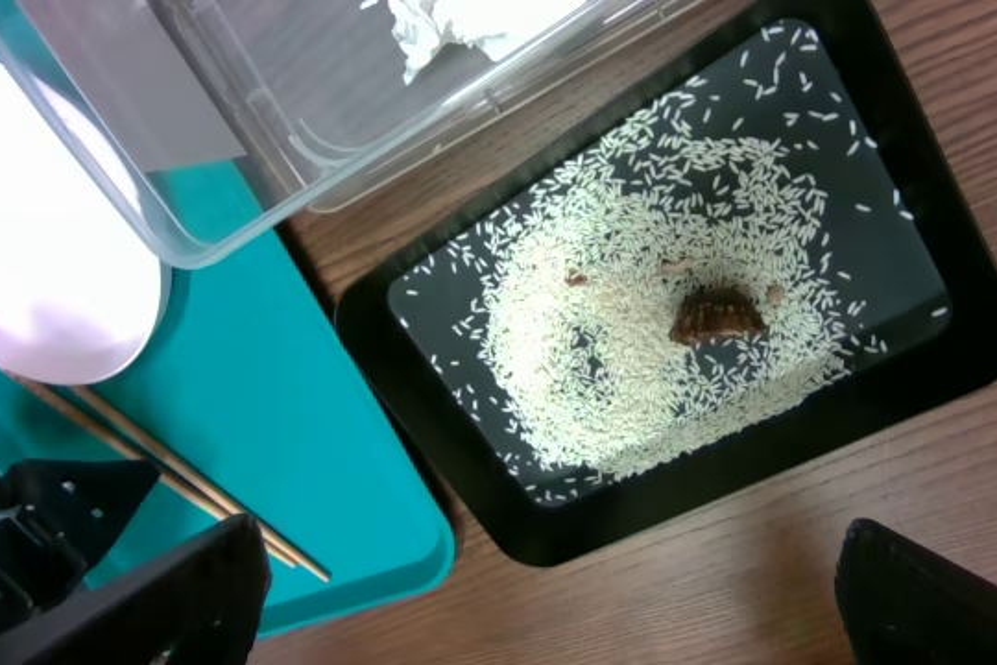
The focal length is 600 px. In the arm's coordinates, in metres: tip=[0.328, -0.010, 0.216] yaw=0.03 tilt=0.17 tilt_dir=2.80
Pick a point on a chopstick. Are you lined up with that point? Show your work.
Chopstick: at (87, 396)
Spot straight below the gripper: (620, 243)
Gap right in the image ≈ -0.345 m
Gap up in the image ≈ -0.116 m
Image right, in the arm's axes = (cos(yaw), sin(yaw)) = (cos(0.03), sin(0.03)) = (1.000, 0.030)
Image up, in the arm's axes = (-sin(yaw), cos(yaw)) = (-0.030, 1.000)
Move = gap right · image right + gap up · image up = -0.345 · (1.000, 0.030) + (-0.116) · (-0.030, 1.000) = (-0.342, -0.126) m
Goal = tip + move = (0.328, -0.010) + (-0.342, -0.126) = (-0.014, -0.136) m
Length of the move = √((-0.342)² + (-0.126)²) = 0.364 m
Lined up (within 0.02 m)? 0.364 ≥ 0.02, so no
